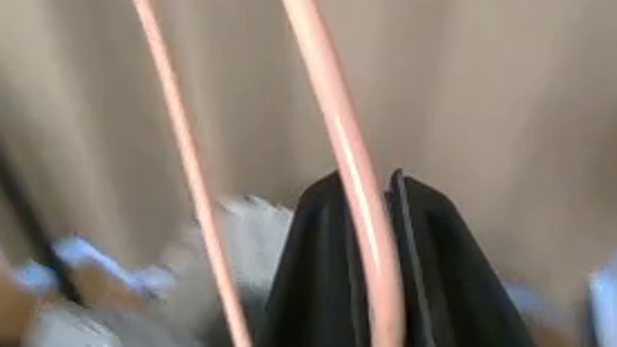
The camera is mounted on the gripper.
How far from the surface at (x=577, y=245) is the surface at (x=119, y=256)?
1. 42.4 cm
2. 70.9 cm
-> 2.
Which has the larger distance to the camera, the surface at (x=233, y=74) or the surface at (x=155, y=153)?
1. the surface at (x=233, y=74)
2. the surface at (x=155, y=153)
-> 2.
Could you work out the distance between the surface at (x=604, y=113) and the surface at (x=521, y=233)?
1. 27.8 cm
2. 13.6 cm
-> 1.
